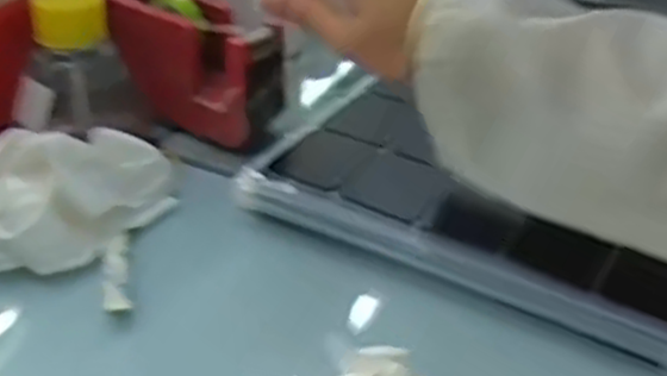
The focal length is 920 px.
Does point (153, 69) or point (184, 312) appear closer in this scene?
point (153, 69)

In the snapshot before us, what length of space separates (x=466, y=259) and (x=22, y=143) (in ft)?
0.866

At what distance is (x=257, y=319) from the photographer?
1.282 metres

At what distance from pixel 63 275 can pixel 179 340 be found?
84.1 centimetres

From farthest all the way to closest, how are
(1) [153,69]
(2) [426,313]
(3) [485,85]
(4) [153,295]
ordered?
(4) [153,295] > (1) [153,69] > (2) [426,313] > (3) [485,85]

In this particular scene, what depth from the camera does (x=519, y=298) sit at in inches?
18.46

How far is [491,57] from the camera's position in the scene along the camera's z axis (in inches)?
16.84

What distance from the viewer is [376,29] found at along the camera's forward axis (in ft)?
1.520

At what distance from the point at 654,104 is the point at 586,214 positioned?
7.7cm

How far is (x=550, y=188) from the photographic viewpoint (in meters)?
0.447

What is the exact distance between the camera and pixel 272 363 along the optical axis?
1311 mm

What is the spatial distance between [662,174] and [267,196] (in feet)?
0.756

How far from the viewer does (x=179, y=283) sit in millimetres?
1291

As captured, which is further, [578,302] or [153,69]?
[153,69]

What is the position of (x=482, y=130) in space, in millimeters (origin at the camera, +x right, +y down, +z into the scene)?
(73, -28, 443)

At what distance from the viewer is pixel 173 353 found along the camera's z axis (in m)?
1.339

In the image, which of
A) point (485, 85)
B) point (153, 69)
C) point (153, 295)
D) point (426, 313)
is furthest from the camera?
point (153, 295)

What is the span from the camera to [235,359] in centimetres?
132.0

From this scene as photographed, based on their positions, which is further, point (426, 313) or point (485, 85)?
point (426, 313)

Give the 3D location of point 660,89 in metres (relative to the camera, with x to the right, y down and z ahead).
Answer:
(0.146, -0.044, 0.394)

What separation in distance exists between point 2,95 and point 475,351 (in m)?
0.322

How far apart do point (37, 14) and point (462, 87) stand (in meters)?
0.274

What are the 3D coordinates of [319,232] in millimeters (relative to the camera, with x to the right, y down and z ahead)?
(-7, 25, 524)
